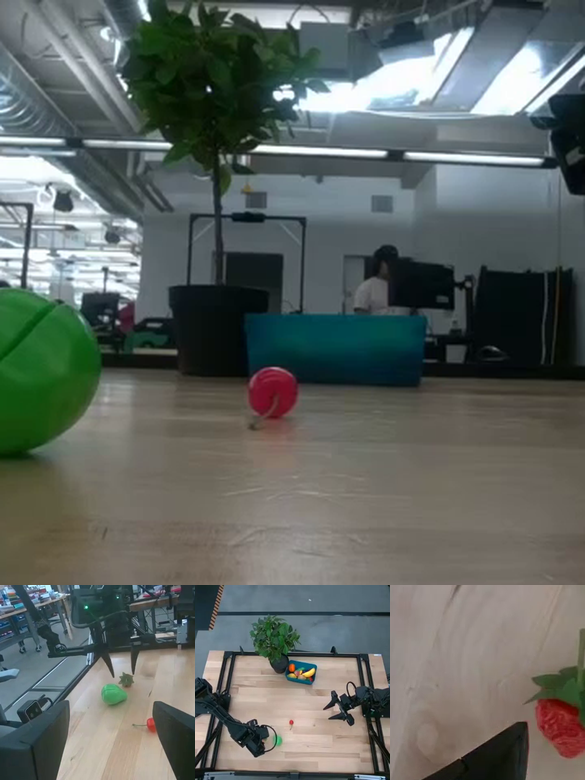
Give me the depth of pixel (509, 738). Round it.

Roughly 9 cm

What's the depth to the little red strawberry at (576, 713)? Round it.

Roughly 10 cm

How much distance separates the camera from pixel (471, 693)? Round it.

Roughly 14 cm

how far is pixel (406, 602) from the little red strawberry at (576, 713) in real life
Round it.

Roughly 9 cm

